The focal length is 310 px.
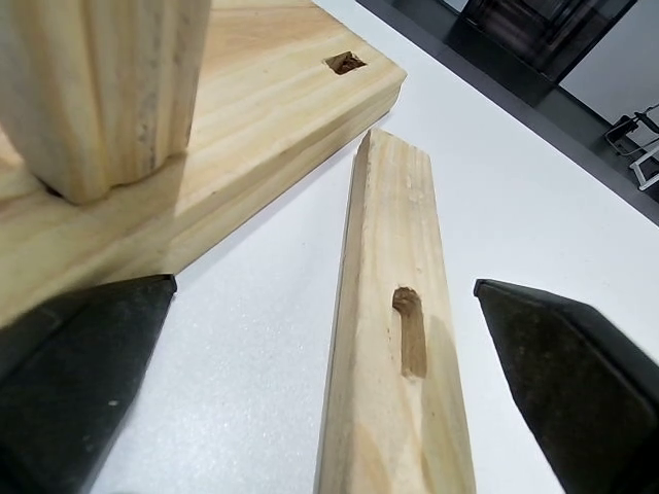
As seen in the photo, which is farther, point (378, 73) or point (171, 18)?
point (378, 73)

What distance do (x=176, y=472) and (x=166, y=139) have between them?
3.38 inches

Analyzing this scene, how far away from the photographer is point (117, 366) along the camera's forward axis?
0.068 metres

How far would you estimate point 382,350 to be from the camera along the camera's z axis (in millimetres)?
93

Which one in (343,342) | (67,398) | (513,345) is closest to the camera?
(67,398)

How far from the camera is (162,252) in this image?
92 mm

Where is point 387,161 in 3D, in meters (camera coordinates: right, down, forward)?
(0.029, -0.052, 0.156)

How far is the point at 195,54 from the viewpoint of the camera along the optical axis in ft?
0.240

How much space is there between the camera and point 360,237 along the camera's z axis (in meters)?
0.121

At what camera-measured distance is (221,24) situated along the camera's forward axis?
0.150 meters

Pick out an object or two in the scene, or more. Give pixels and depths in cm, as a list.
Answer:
- loose leg [396, 341]: 9.9 cm

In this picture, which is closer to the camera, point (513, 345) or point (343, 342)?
point (513, 345)

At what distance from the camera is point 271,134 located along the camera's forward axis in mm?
120

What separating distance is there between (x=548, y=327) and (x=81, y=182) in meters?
0.111

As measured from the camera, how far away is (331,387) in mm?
101

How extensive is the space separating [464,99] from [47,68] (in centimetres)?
33.7

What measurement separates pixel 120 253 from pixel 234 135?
0.189ft

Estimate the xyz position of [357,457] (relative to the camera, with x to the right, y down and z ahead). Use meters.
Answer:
(0.007, 0.045, 0.074)
